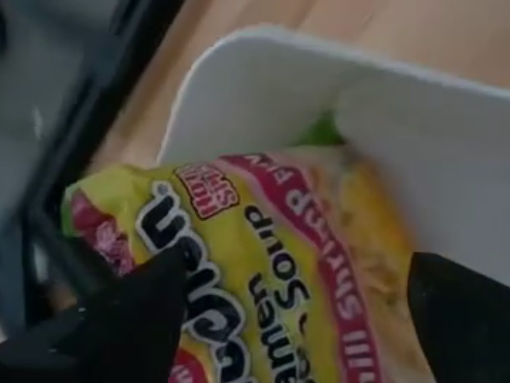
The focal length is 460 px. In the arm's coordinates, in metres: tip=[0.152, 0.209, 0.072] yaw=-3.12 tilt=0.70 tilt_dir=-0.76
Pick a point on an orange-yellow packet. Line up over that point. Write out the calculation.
Orange-yellow packet: pixel (292, 315)
Going straight down, the gripper lands at: (366, 268)
Error right in the picture ~ -0.011 m
Error up in the picture ~ -0.012 m
Picture right, in the arm's axes = (cos(yaw), sin(yaw)) = (cos(-3.12), sin(-3.12)) = (-1.000, -0.022)
Picture up, in the arm's axes = (-sin(yaw), cos(yaw)) = (0.022, -1.000)
Move = error right * picture right + error up * picture up = -0.011 * (-1.000, -0.022) + (-0.012) * (0.022, -1.000) = (0.011, 0.012) m
Target = tip + move = (0.152, 0.209) + (0.011, 0.012) = (0.163, 0.221) m
Distance to move = sqrt(0.011**2 + 0.012**2) = 0.016 m
Lined up before moving (within 0.02 m)? 0.016 < 0.02, so yes
